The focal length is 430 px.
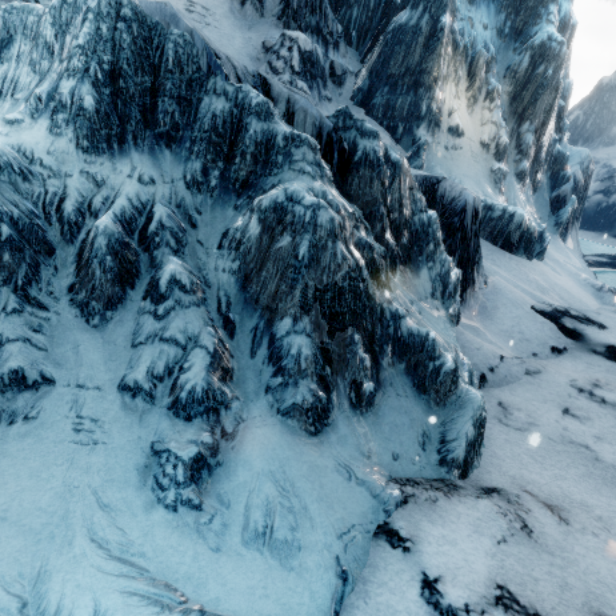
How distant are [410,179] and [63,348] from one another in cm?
698

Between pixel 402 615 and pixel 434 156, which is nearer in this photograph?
pixel 402 615

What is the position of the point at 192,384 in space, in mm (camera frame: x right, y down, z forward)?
(-1156, 791, 4317)

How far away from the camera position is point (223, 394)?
4551mm

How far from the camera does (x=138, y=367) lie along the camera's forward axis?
4.51 metres

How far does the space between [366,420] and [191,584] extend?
9.55ft

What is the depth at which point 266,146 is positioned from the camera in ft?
20.9

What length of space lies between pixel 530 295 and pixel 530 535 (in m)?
9.48

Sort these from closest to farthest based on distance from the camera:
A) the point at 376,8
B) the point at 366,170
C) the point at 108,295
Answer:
1. the point at 108,295
2. the point at 366,170
3. the point at 376,8

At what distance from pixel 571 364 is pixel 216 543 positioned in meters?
9.33

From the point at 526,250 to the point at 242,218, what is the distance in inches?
509

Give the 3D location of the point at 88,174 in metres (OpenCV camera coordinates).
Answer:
(-2.68, -1.61, 5.60)

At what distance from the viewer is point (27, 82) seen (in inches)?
242

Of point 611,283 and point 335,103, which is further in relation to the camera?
point 611,283

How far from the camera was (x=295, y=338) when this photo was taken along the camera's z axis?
525 centimetres

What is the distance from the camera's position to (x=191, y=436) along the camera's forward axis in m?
4.15

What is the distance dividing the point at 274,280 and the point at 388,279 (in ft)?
7.63

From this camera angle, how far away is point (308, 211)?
5433 mm

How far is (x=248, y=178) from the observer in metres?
6.30

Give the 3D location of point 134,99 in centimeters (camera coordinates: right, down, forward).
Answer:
(-233, -278, 622)

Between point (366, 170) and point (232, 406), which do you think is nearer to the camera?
point (232, 406)

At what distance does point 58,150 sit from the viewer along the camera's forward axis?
5.67m

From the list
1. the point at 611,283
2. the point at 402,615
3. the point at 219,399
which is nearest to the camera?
the point at 402,615
